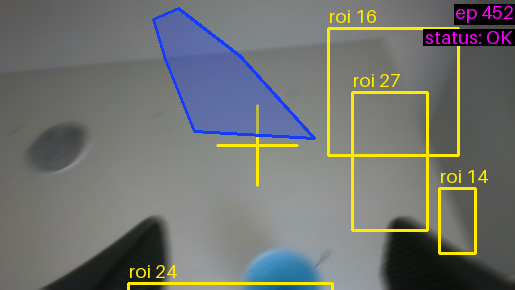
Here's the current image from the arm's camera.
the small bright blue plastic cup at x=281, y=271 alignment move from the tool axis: 1.6 cm to the right, 17.3 cm down.
